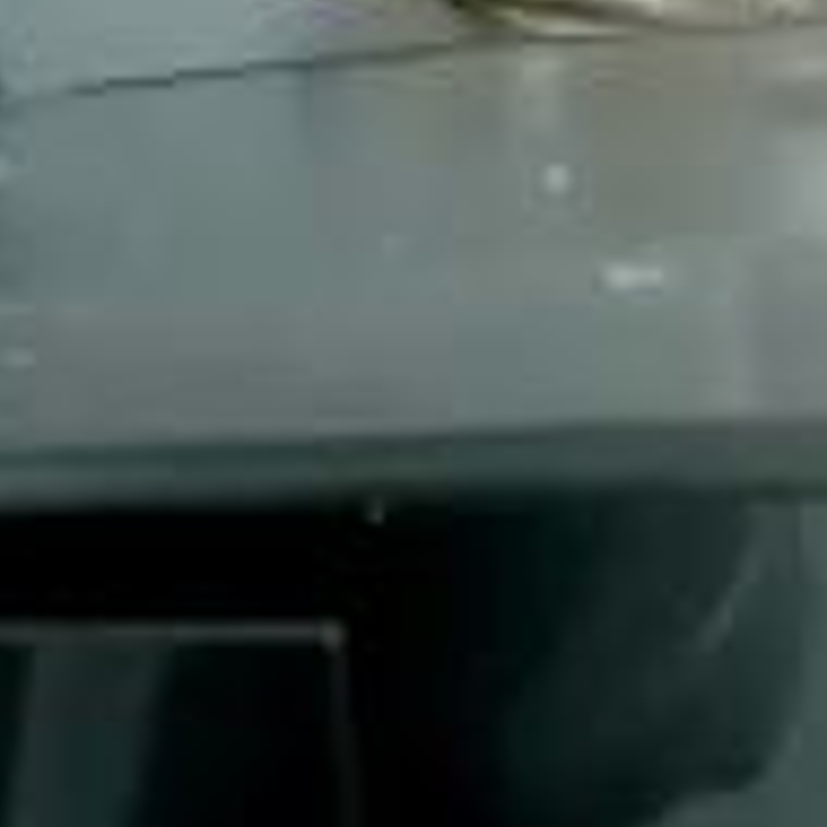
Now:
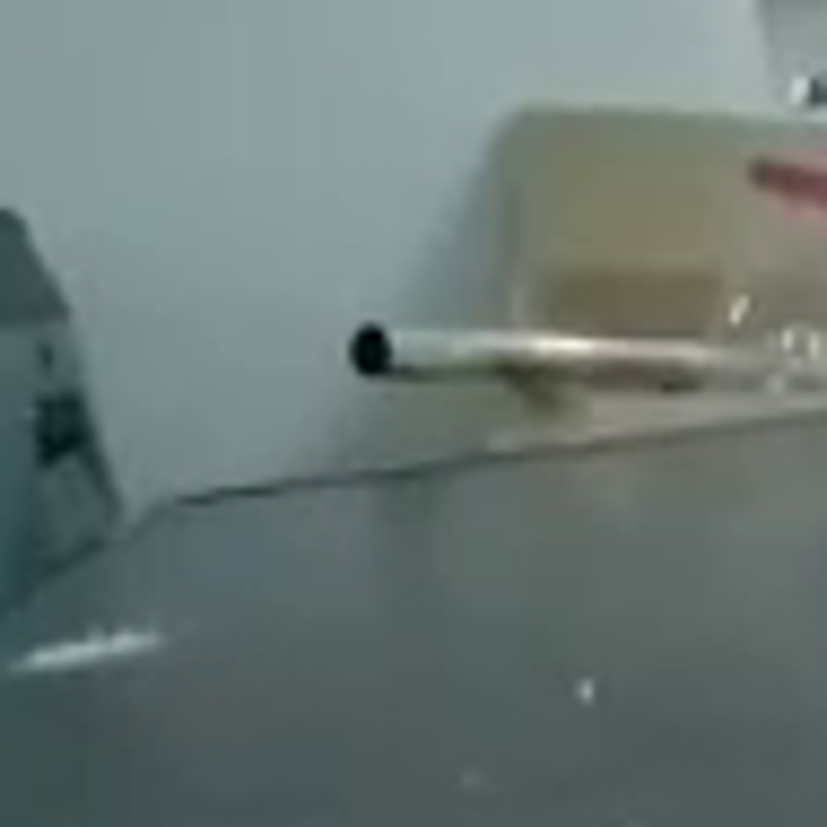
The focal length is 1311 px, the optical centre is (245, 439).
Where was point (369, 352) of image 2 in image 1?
out of view
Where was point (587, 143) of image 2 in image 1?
out of view
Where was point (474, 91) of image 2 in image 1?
out of view
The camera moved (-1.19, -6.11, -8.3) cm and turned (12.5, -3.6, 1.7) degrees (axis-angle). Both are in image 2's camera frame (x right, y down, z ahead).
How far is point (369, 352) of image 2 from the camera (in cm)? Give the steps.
In image 1: out of view, so can't triangulate
Depth ~ 83.4 cm
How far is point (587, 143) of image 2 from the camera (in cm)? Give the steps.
In image 1: out of view, so can't triangulate
Depth ~ 148.3 cm
